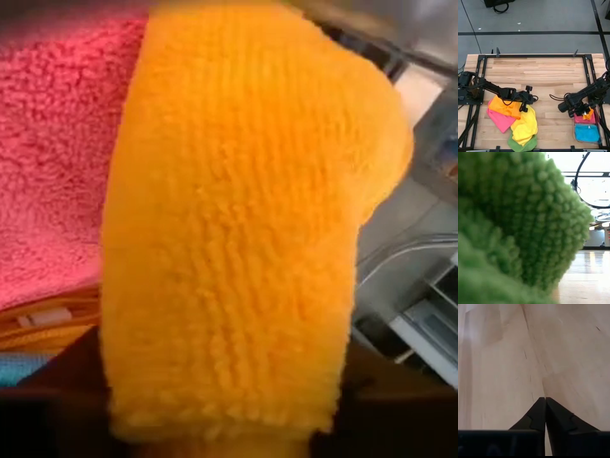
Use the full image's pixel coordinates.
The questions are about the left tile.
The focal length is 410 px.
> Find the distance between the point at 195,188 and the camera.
About 6.6 cm.
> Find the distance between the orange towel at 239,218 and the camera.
About 6.5 cm.
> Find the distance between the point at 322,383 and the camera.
About 6.3 cm.
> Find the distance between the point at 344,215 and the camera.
About 7.6 cm.
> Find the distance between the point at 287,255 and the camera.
About 6.7 cm.
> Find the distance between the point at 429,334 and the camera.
About 435.2 cm.
